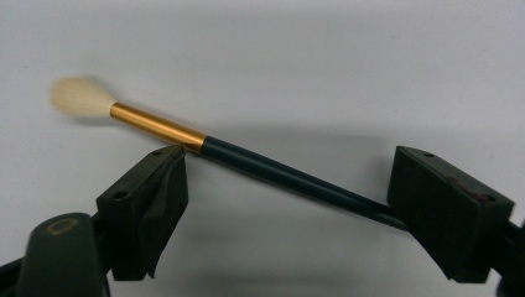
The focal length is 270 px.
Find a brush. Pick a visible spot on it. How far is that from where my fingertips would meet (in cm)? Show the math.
Where the fingertips would meet: at (285, 166), depth ≈ 11.4 cm
Brush: at (81, 99), depth ≈ 10.3 cm
Ahead = object depth - fingertip depth = 10.3 - 11.4 = -1.1 cm
Right of the fingertips ≈ -8.0 cm
Down from the fingertips ≈ -2.6 cm
Straight-line distance = sqrt(ahead^2 + right^2 + down^2) = sqrt((-1.1)^2 + (-8.0)^2 + (-2.6)^2) = 8.5 cm
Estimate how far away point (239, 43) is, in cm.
10.5
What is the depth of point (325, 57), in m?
0.105
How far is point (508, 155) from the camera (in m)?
0.103
